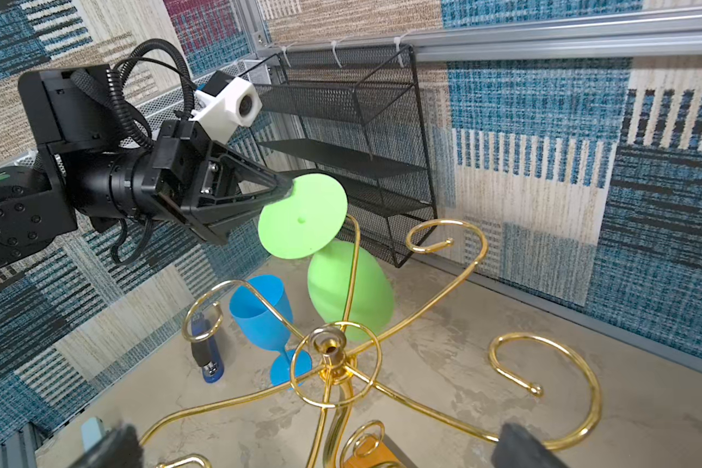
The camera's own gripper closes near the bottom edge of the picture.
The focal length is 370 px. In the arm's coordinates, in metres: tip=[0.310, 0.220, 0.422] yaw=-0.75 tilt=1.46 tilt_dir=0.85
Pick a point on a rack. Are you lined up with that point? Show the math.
Rack: pixel (330, 351)
Spot straight below the gripper: below the image
Error right in the image ≈ -0.015 m
Error up in the image ≈ 0.097 m
Image right, in the arm's axes = (cos(yaw), sin(yaw)) = (cos(-0.75), sin(-0.75)) = (0.732, -0.682)
Image up, in the arm's axes = (-sin(yaw), cos(yaw)) = (0.682, 0.732)
Move = error right × image right + error up × image up = -0.015 × (0.732, -0.682) + 0.097 × (0.682, 0.732) = (0.055, 0.081) m
Goal = tip + move = (0.310, 0.220) + (0.055, 0.081) = (0.365, 0.301) m
Length of the move = √(0.055² + 0.081²) = 0.098 m
Lined up (within 0.02 m)? 0.098 ≥ 0.02, so no
